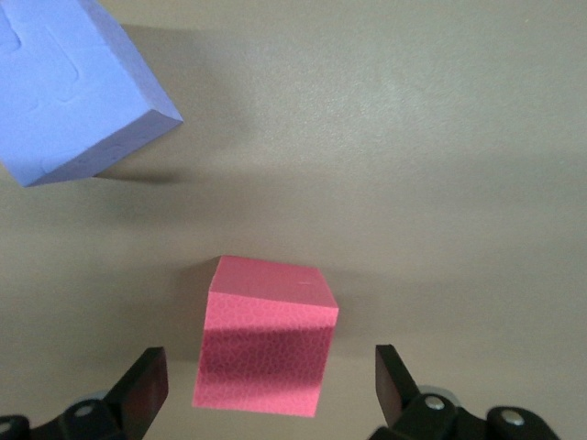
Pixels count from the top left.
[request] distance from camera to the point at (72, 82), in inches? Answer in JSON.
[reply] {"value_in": 5.3}
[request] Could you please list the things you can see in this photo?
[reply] There is a blue block, a pink block and two black gripper fingers, with a plain greyish-beige surface behind them.
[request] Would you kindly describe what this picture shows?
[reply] A gripper's two black fingers are at the bottom edge of the view, with a pink block near the middle and a blue block in the upper left corner on a plain greyish-beige surface.
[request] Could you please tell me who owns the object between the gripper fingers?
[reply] Sorry, the photo can't show that.
